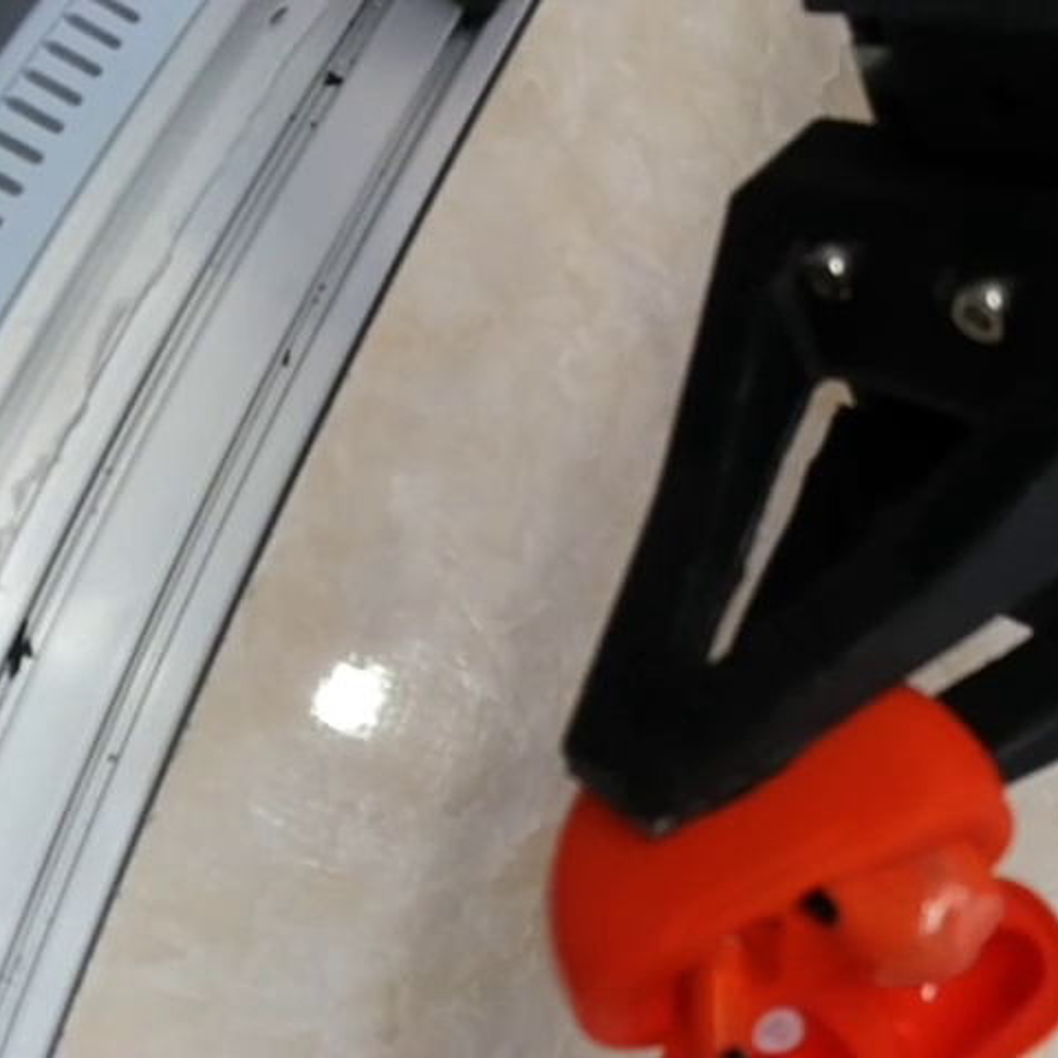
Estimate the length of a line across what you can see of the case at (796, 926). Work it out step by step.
Actual size: about 4.5 cm
Opposite edges: (571, 1002), (1000, 858)
Apparent size = sqrt((1000 - 571)^2 + (1002 - 858)^2) = 453 px
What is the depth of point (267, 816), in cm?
29.1
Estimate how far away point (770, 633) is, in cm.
10.9
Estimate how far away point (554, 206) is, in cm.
36.3
